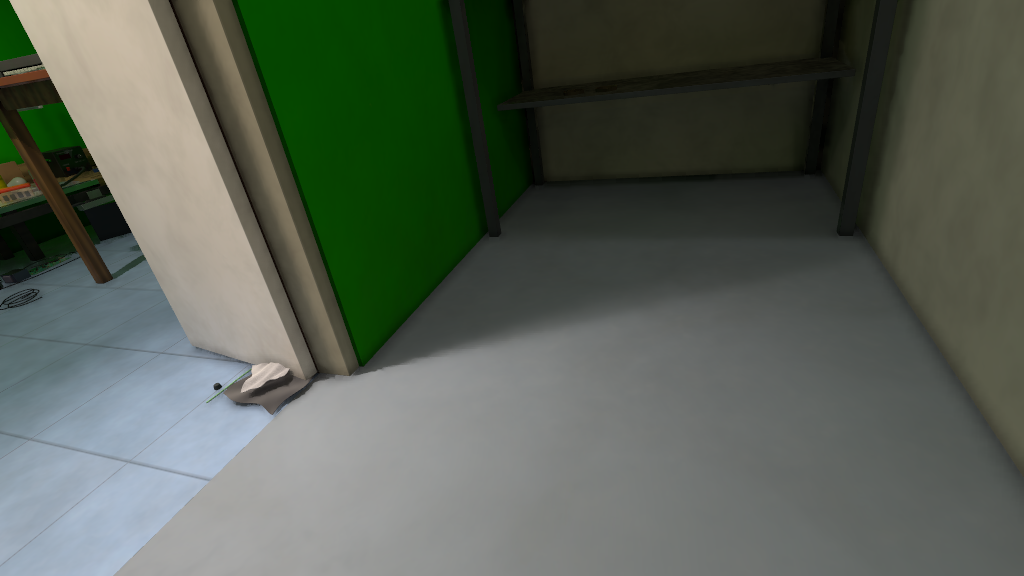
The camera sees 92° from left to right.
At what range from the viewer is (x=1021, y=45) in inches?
29.78

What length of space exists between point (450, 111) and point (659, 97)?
3.121 ft

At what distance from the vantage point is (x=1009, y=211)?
0.772 metres

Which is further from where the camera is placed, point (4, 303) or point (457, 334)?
point (4, 303)

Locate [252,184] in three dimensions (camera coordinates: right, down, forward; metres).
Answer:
(-0.513, -0.204, 0.985)

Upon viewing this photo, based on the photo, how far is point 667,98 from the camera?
203.8 centimetres

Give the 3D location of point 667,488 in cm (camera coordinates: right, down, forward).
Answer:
(24.5, 31.6, 78.5)

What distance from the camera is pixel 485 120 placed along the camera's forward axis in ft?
6.044

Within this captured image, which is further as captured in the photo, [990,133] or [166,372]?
[166,372]

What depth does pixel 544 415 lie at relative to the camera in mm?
970

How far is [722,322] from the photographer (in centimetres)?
116.0

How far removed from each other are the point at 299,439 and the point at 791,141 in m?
2.017

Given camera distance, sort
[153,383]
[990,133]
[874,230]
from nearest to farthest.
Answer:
1. [990,133]
2. [153,383]
3. [874,230]

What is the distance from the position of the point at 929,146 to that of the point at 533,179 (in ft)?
5.147

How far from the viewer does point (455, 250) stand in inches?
64.84

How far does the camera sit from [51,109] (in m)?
2.712

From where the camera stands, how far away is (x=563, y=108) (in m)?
2.189

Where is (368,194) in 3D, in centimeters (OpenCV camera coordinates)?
(-34.6, -22.6, 120.3)

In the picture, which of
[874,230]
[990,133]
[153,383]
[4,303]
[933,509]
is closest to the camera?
[933,509]

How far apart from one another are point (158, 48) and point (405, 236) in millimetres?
655

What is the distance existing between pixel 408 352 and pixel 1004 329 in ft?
3.689

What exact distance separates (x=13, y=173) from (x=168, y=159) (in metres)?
2.430
